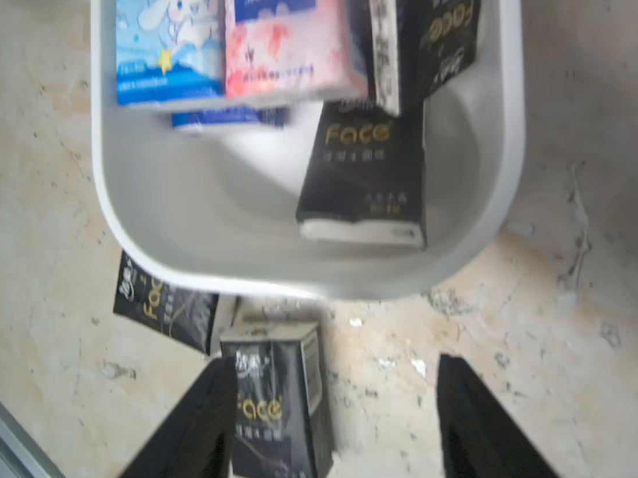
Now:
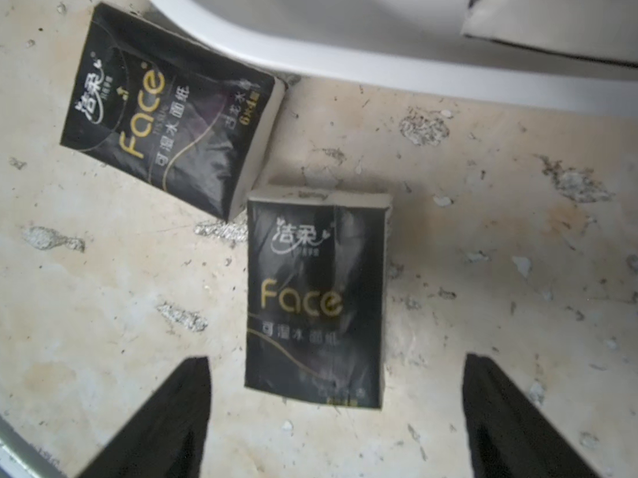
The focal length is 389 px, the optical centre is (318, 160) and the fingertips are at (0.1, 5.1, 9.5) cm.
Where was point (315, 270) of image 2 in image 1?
[263, 386]
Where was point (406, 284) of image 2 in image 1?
[342, 387]
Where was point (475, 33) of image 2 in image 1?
[308, 238]
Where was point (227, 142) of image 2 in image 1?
[203, 306]
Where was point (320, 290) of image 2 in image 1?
[267, 400]
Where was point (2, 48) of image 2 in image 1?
[83, 247]
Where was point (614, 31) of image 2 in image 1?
[375, 234]
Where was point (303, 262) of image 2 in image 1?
[255, 381]
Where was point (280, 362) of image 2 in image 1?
[249, 455]
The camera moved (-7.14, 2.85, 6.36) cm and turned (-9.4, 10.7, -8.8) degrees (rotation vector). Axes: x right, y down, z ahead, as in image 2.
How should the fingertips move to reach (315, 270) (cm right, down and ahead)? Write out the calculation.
Match in image 1: (263, 386)
Lens distortion: small
Corrected for the turn = (263, 386) rotated by (9.4, -10.7, 8.8) degrees = (164, 301)
Disparity in x = 164 - 315 = -151 px
Pixels from centre = 164 - 318 = -154 px
Depth = (focal length × move right - pixels from centre × move ahead) / disparity = (389 × (-7.14) - (-154) × 6.36) / (-151) = (-2777.46 - (-979.44)) / (-151) = -1798.02 / (-151) = 11.9 cm
Right of the camera ≈ -0.1 cm
Down from the camera ≈ 3.1 cm
Offset = (right, down, depth) - fingertips = (-0.1, 3.1, 11.9) - (0.1, 5.1, 9.5) = (-0.2, -2.0, 2.4) cm
Between the fingers? no
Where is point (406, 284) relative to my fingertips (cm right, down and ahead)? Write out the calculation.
Match in image 1: (342, 387)
Lens distortion: small
Corrected for the turn = (342, 387) rotated by (9.4, -10.7, 8.8) degrees = (242, 306)
Disparity in x = 242 - 406 = -164 px
Pixels from centre = 242 - 318 = -76 px
Depth = (focal length × move right - pixels from centre × move ahead) / disparity = (389 × (-7.14) - (-76) × 6.36) / (-164) = (-2777.46 - (-483.36)) / (-164) = -2294.1 / (-164) = 14.0 cm
Right of the camera ≈ 3.2 cm
Down from the camera ≈ 4.2 cm
Offset = (right, down, depth) - fingertips = (3.2, 4.2, 14.0) - (0.1, 5.1, 9.5) = (3.1, -0.9, 4.5) cm
Between the fingers? no
